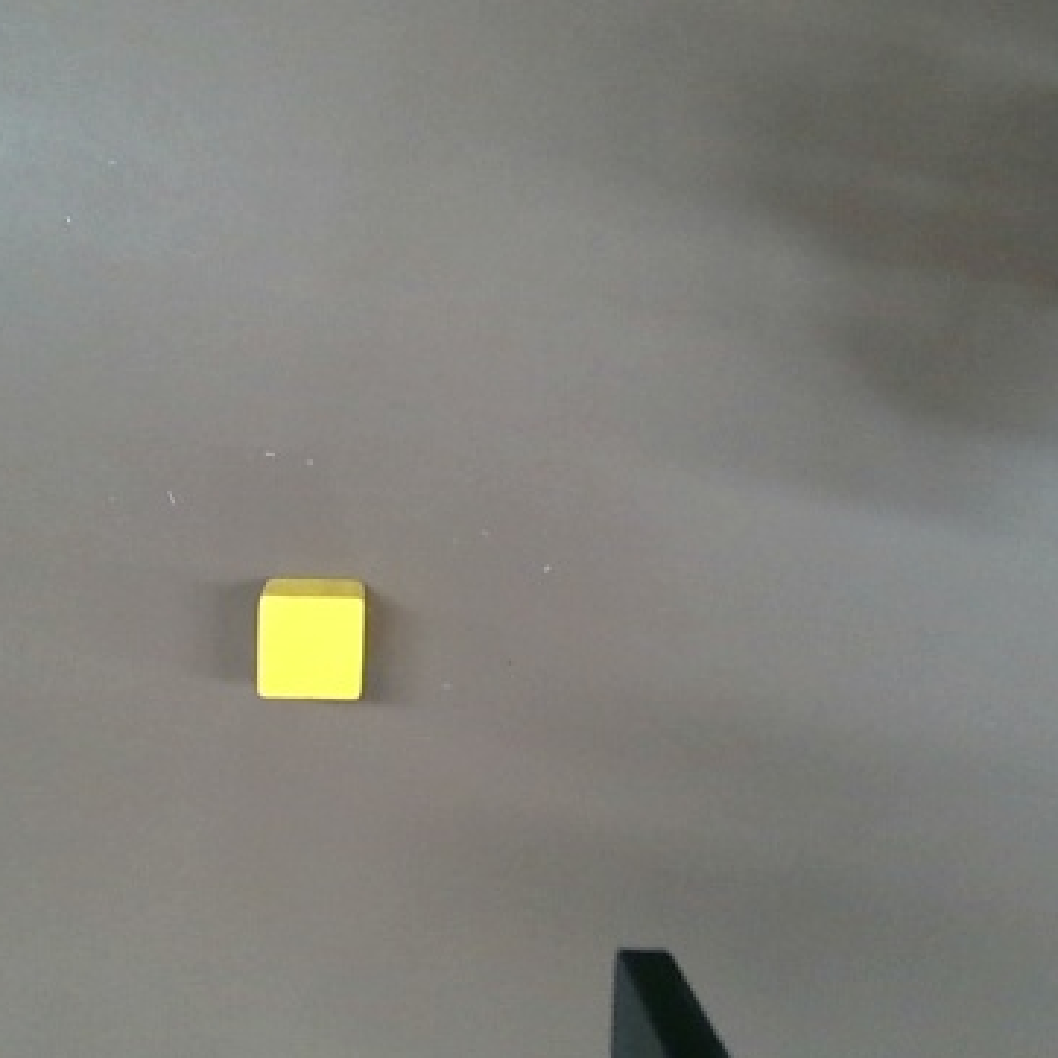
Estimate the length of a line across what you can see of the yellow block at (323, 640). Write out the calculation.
Actual size: about 4.9 cm
Edges: (258, 640), (363, 640)
Size in pixels = 363 - 258 = 105 px
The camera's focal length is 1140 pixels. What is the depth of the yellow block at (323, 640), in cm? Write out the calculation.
Depth = focal length * actual size / size in pixels = 1140 * 4.9 / 105 = 53.2 cm
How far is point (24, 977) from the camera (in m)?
0.62
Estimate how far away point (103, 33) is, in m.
0.54
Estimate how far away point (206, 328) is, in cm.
55.9
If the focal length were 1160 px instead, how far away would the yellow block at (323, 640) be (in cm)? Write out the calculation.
Depth = focal length * actual size / size in pixels = 1160 * 4.9 / 105 = 54.1 cm
